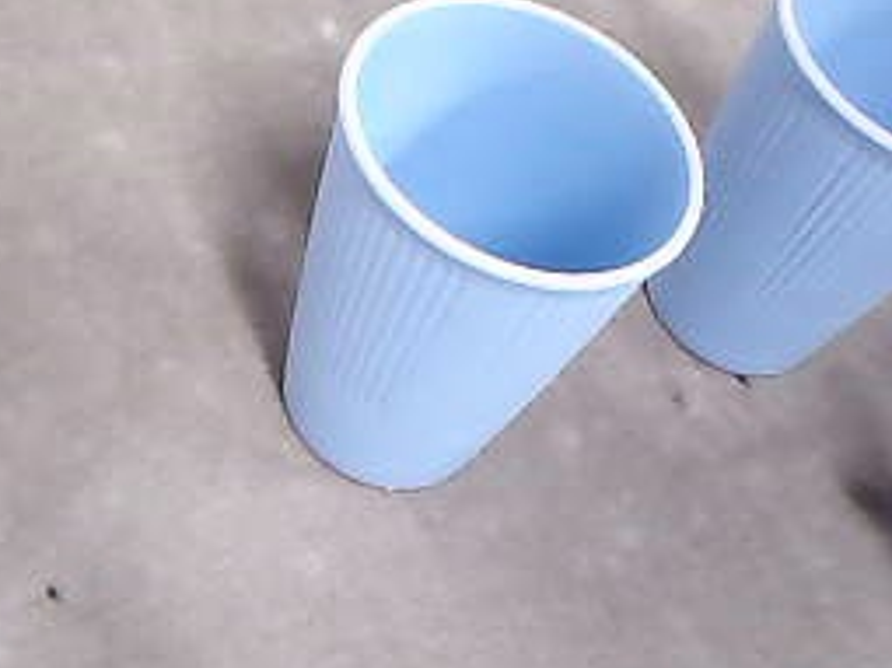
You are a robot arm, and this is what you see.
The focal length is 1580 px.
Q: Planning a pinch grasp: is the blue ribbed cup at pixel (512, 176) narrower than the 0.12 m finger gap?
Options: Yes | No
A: Yes
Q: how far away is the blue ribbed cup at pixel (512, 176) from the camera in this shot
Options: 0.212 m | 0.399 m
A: 0.399 m
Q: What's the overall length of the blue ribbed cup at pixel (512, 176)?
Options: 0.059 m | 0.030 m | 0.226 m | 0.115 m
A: 0.115 m
